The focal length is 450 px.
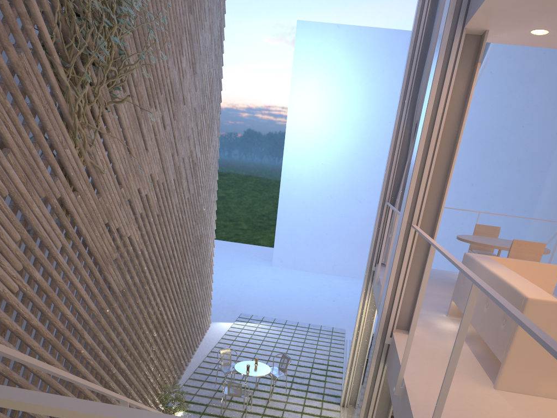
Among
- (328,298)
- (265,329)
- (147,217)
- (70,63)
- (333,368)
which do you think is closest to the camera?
(70,63)

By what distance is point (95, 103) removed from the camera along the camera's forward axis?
2.37 m

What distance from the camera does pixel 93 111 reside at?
7.82ft

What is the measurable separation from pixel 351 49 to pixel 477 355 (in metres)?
8.73

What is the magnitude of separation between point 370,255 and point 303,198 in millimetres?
6357

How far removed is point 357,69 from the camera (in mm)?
9977

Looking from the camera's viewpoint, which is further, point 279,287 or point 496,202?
point 496,202

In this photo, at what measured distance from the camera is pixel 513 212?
31.6 ft

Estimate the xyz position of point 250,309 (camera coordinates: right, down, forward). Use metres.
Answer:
(-0.44, 1.47, 6.98)

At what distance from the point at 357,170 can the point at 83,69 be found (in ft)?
26.8

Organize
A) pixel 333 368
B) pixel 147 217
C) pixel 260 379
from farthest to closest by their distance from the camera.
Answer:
pixel 333 368, pixel 260 379, pixel 147 217

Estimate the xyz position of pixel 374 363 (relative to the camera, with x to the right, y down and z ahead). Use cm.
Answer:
(47, 71, 211)

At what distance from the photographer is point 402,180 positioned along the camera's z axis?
385cm

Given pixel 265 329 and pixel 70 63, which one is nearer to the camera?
pixel 70 63

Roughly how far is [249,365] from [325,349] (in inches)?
76.1

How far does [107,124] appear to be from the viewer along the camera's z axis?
100 inches

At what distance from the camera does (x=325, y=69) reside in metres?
10.1

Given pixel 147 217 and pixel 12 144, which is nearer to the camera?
pixel 12 144

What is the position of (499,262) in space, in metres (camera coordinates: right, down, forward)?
(1.16, 0.27, 2.44)

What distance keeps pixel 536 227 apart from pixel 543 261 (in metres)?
0.57

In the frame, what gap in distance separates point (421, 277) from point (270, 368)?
7.63 feet

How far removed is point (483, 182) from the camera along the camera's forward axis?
31.8ft

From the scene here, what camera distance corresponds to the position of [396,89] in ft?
32.4
